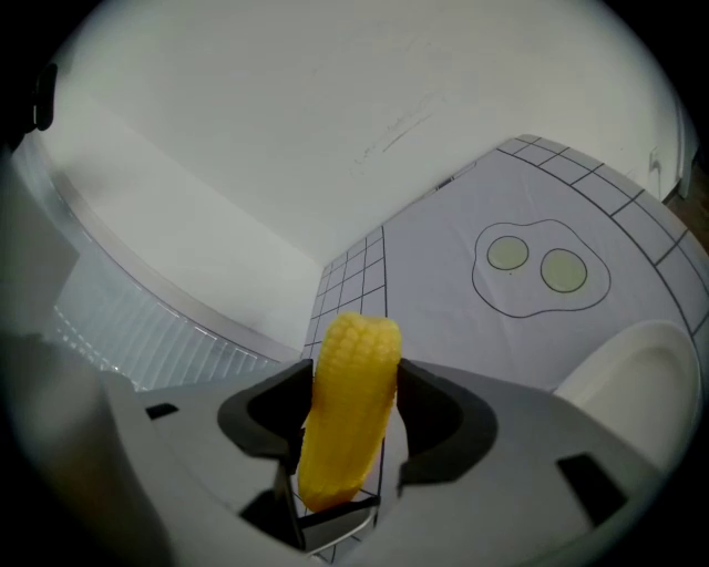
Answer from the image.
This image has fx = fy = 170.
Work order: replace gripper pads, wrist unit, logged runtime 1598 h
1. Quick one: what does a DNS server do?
It translates domain names into IP addresses.
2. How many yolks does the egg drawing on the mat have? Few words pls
Two yolks
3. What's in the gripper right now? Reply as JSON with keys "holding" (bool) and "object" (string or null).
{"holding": true, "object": "yellow corn cob"}
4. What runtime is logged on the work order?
The logged runtime is 1598 h.
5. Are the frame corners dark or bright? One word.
Dark
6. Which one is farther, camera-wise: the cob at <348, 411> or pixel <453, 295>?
Pixel <453, 295>.
